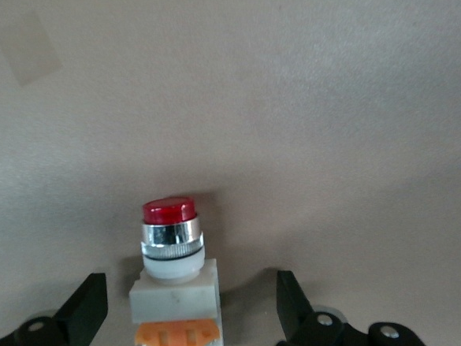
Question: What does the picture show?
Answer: A red-topped push button or indicator light with a silver collar and a white and orange base sits on a plain greyish-beige surface, between two black gripper fingers.

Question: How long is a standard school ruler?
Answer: A standard school ruler is about 30 centimetres long.

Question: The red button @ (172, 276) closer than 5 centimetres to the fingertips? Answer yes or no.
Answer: yes

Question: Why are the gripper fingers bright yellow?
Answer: They aren't; they're black.

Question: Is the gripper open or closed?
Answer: Open.

